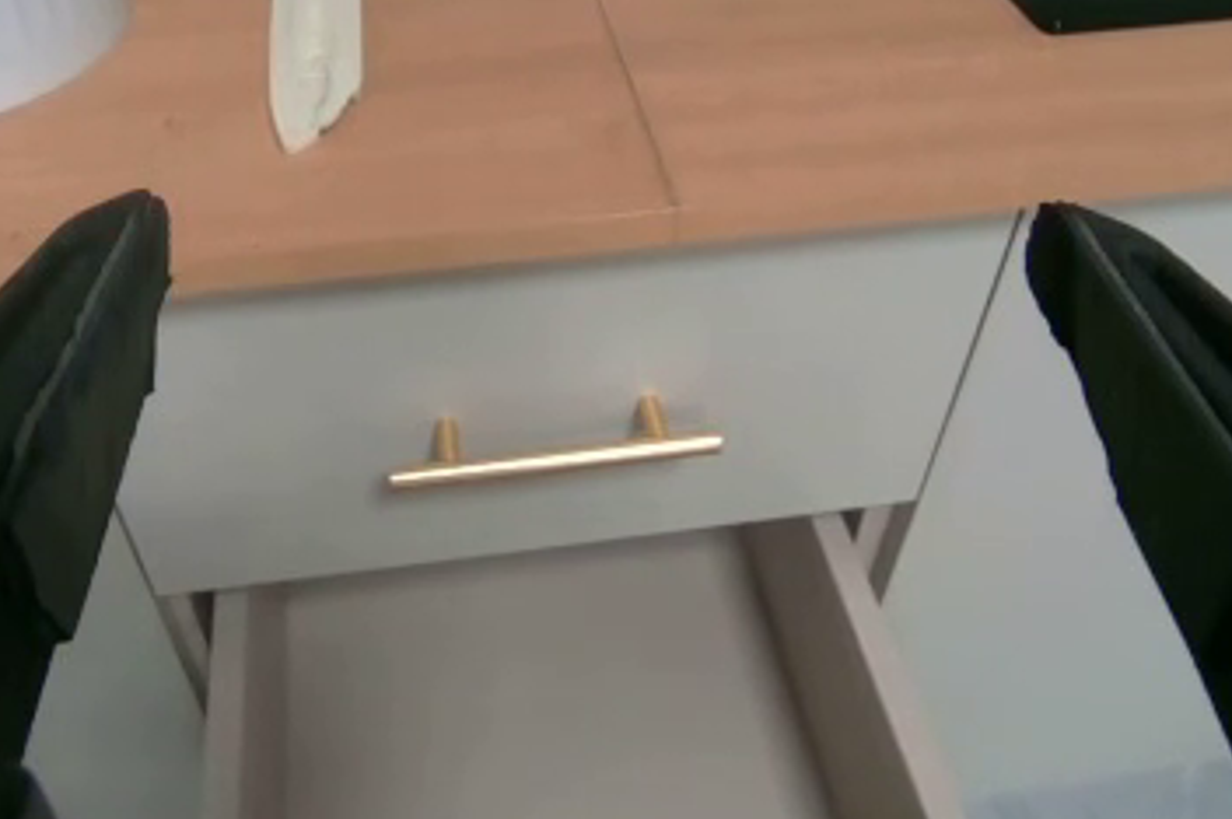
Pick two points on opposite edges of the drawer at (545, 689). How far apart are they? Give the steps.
Actual size ≈ 29.8 cm
Edge pixels: (212, 687), (912, 693)
Apparent size = sqrt((912 - 212)^2 + (693 - 687)^2) = 700 px
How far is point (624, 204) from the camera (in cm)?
36.4
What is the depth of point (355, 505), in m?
0.461
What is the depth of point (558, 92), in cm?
41.1
